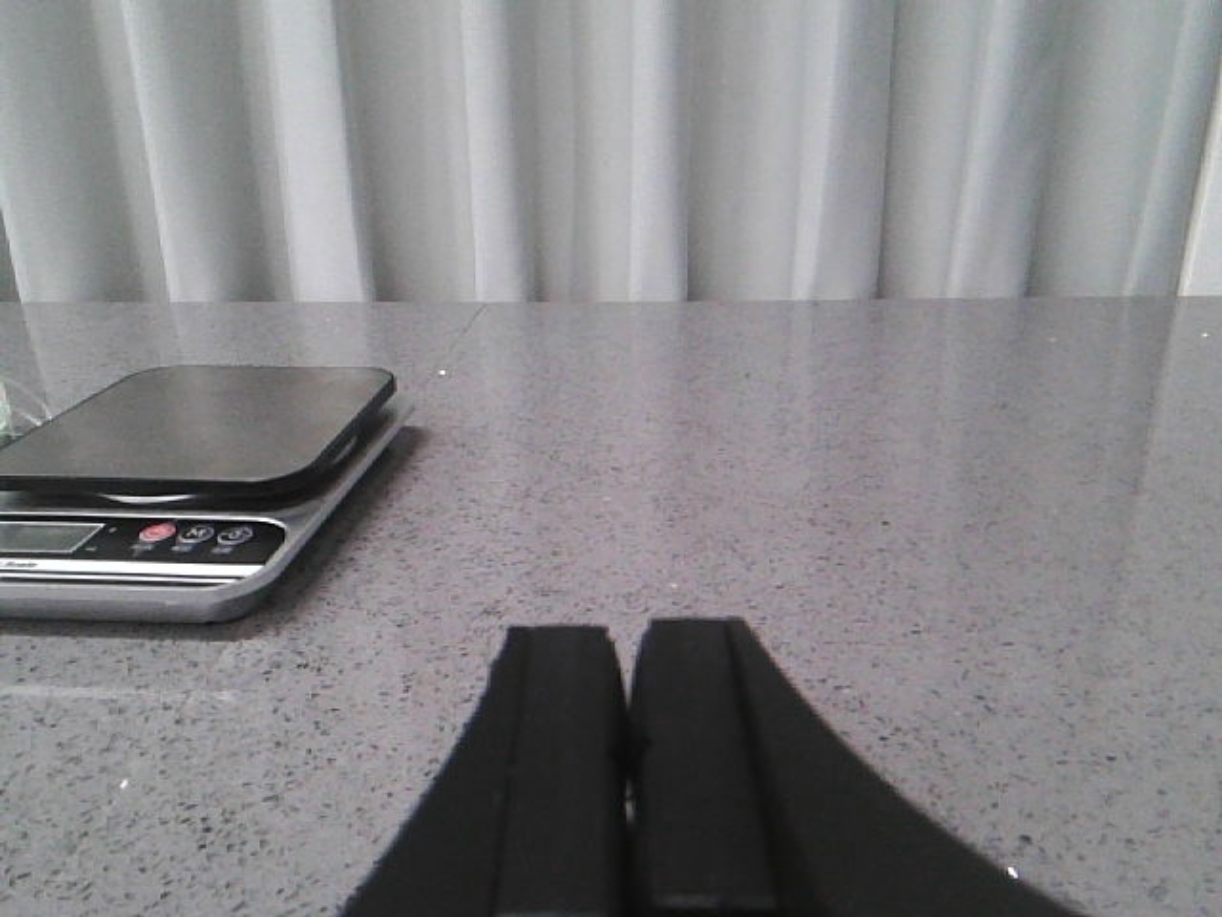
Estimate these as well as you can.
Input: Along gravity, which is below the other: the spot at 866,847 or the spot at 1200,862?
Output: spot at 1200,862
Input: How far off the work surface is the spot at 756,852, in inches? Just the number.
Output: 4.6
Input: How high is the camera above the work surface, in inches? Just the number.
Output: 6.9
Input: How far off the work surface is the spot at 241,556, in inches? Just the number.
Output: 0.8
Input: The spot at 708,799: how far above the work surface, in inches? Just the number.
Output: 4.5
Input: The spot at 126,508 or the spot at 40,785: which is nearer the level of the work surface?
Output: spot at 40,785
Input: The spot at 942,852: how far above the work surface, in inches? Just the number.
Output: 4.7
